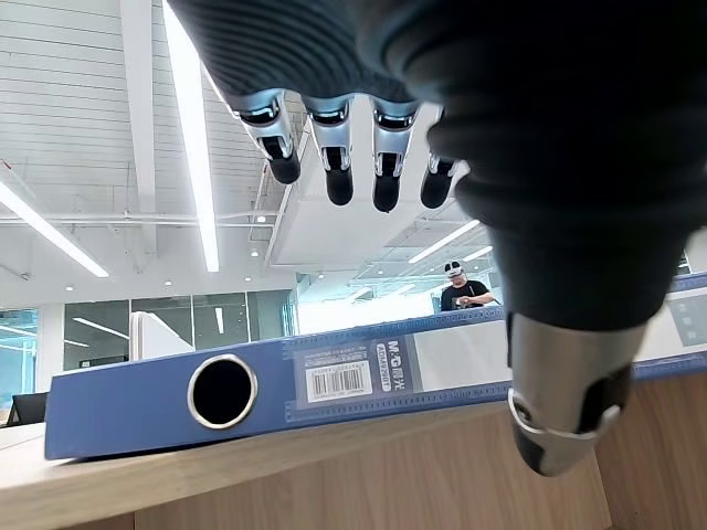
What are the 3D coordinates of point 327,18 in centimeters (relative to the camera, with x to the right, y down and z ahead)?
(-0.6, -4.7, 6.1)

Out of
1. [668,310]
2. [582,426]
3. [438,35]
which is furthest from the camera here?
[668,310]

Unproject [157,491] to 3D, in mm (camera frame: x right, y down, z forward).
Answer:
(-81, 83, 137)

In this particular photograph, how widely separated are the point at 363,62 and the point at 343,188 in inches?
4.06

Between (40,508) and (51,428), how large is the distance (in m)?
0.043

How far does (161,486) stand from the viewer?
13.8 cm

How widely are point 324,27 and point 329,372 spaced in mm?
125

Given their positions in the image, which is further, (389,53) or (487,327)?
(487,327)

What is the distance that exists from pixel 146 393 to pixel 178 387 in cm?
1.5

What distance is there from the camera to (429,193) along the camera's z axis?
0.539 ft

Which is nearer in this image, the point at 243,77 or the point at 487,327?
the point at 243,77

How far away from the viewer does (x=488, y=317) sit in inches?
6.01

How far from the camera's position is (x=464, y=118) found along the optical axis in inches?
2.11

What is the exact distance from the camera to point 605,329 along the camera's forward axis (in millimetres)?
60

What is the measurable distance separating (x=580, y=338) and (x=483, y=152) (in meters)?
0.037

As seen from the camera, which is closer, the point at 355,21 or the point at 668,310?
the point at 355,21

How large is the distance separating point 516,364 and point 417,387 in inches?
3.15

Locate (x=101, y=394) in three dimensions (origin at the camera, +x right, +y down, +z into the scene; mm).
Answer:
(-118, 50, 156)

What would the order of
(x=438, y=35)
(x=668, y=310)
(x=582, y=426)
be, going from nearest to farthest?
(x=438, y=35) → (x=582, y=426) → (x=668, y=310)

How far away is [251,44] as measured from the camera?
0.069 metres

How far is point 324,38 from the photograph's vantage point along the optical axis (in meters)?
0.067

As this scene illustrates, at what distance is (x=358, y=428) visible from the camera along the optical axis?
0.551ft

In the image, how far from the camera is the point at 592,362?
0.064 meters
